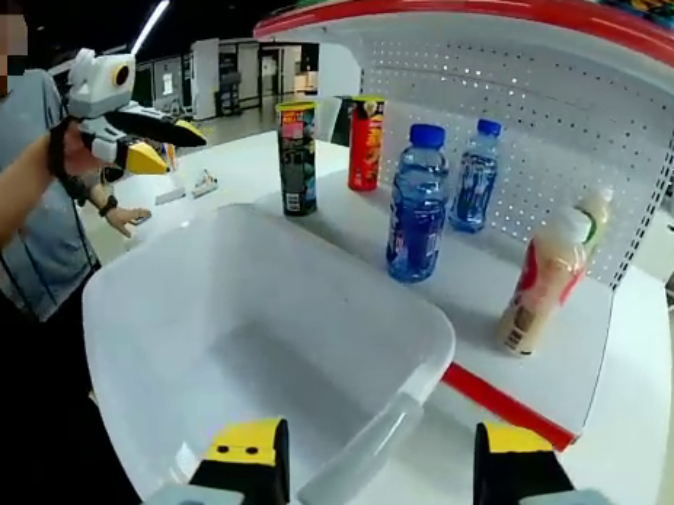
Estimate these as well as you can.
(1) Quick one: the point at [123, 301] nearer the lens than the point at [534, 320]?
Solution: nope
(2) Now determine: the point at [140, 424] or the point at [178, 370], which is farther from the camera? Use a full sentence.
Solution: In terms of distance to the camera, between the point at [140, 424] and the point at [178, 370] the larger belongs to the point at [178, 370].
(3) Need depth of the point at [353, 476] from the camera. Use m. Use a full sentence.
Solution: The point at [353, 476] has a depth from the camera of 0.153 meters.
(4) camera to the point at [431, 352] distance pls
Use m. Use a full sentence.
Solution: Measured from the camera, the point at [431, 352] is 0.265 meters away.
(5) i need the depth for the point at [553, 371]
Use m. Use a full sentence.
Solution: From the lens, the point at [553, 371] is about 0.270 meters away.
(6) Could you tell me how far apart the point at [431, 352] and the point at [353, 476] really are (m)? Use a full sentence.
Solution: Between the point at [431, 352] and the point at [353, 476], the distance is 0.146 meters.
